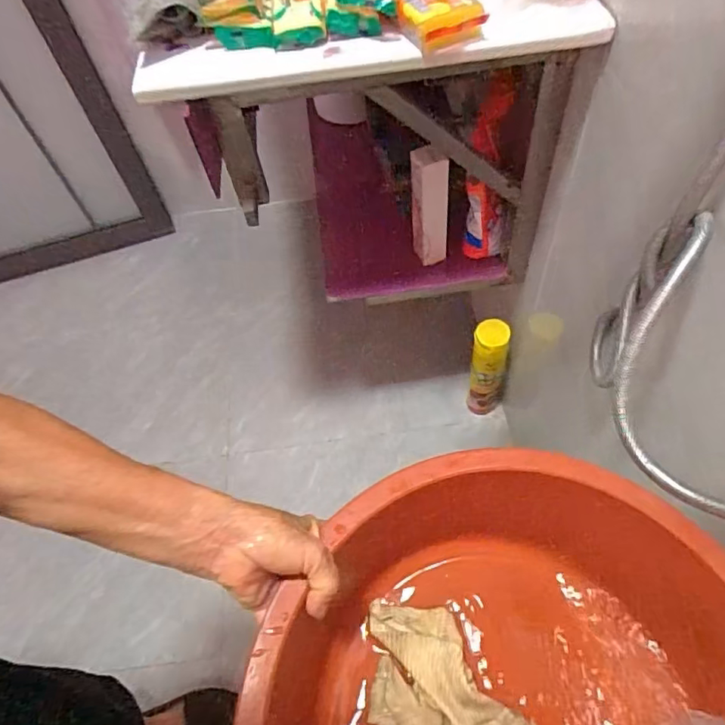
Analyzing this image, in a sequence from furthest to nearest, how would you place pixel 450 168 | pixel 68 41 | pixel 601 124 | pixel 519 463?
pixel 68 41 > pixel 450 168 > pixel 601 124 > pixel 519 463

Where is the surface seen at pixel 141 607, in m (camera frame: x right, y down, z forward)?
(-0.419, 0.468, 1.044)

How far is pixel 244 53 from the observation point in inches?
21.58

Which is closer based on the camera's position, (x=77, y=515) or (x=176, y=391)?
(x=77, y=515)

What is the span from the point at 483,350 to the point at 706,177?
2.007ft

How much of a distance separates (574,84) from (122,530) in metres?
0.67

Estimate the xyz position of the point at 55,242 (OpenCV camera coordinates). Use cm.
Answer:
(-83.0, -32.5, 151.7)

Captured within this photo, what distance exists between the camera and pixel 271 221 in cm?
162.2

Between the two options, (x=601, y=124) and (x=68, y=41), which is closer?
(x=601, y=124)

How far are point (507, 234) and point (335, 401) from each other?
1.972 feet

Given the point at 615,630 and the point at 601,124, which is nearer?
the point at 615,630

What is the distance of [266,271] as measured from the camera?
5.034 feet

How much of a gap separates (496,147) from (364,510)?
0.54 m

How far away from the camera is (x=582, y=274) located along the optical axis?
2.884 feet

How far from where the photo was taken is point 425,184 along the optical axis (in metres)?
0.78

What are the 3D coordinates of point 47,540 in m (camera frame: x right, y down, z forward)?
(-0.651, 0.371, 1.147)

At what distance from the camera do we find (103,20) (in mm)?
1323

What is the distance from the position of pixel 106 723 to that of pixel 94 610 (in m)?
0.41

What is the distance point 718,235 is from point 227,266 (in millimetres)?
1328

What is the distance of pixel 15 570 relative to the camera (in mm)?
1113

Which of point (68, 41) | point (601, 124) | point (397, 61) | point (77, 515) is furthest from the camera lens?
point (68, 41)

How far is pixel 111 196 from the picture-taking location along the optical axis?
1462mm

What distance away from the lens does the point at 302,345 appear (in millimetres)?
1386
